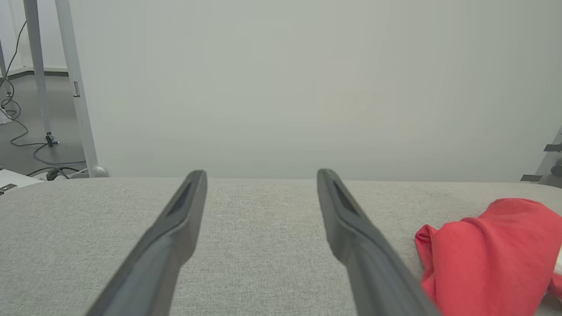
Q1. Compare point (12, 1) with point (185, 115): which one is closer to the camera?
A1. point (185, 115)

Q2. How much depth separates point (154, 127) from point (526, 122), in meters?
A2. 0.097 m

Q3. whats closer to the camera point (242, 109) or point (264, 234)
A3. point (264, 234)

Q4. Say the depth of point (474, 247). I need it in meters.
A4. 0.266 m

